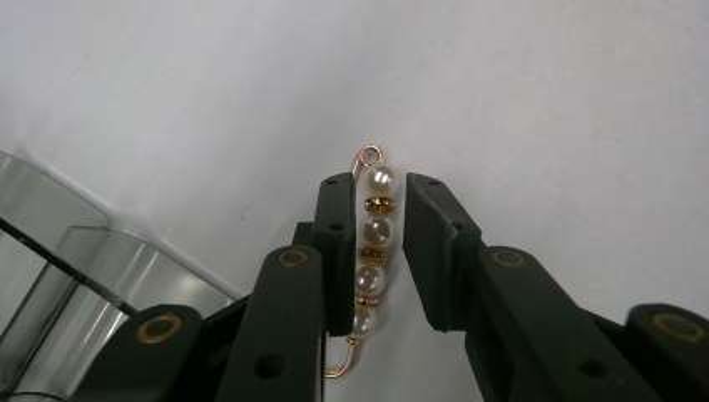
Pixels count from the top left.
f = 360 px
<question>How far into the scene is the white desk at (542, 101), counting from the camera? No need to be exact.</question>
<answer>In camera coordinates, the white desk at (542, 101) has a depth of 12 centimetres.</answer>
<question>Does the surface at (472, 267) appear closer to the camera than the pearl pin at (373, 252) in this picture?</question>
<answer>Yes.</answer>
<question>How far away from the viewer does the surface at (173, 252) sit? No need to be exact.</question>
<answer>Relative to the camera, the surface at (173, 252) sits at a depth of 13 centimetres.</answer>
<question>does the camera sit more than 5.9 centimetres from the surface at (251, 94)</question>
<answer>Yes.</answer>
<question>How far from the white desk at (542, 101) is the pearl pin at (373, 252)? No need to be exact.</question>
<answer>The vector from the pearl pin at (373, 252) to the white desk at (542, 101) has a length of 8 centimetres.</answer>
